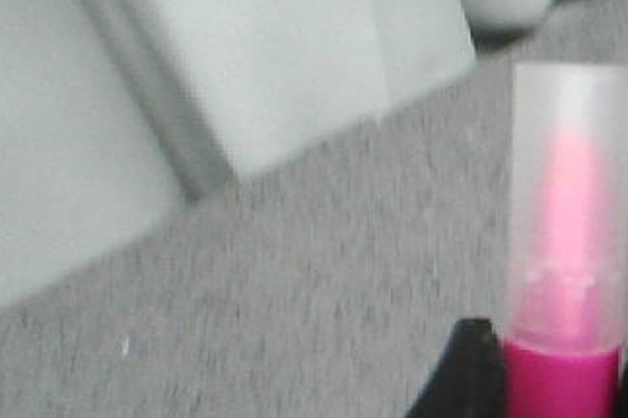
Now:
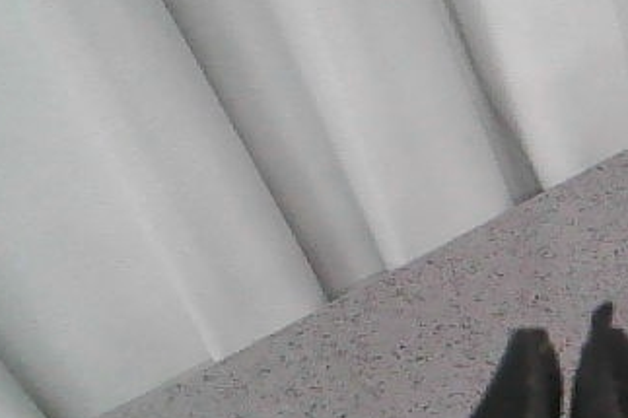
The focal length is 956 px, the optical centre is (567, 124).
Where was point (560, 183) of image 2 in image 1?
[260, 172]
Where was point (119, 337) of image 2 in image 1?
out of view
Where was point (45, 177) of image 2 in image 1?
out of view
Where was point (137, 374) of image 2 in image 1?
out of view
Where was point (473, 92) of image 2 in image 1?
[97, 39]
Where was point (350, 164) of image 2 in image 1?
out of view
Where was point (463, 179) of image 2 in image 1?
[83, 181]
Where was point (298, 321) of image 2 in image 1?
out of view
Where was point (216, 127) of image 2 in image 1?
out of view
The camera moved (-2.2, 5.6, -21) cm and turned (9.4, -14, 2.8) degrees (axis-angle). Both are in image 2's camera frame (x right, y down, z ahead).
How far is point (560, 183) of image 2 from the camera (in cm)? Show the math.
Same point in image 1: (260, 172)
Lens distortion: small
Without the rotation = (260, 172) rotated by (-9.4, 14, -2.8) degrees = (506, 336)
Shift in y = 336 - 183 = 153 px
Pixels from centre = 336 - 124 = 212 px
Depth = (focal length × move down - pixels from centre × move ahead) / shift = (956 × 5.6 - 212 × (-21)) / 153 = (5353.6 - (-4452)) / 153 = 9805.6 / 153 = 64.1 cm
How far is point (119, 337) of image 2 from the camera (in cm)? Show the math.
Same point in image 1: out of view, so can't triangulate
Depth by eye ≈ 54.0 cm
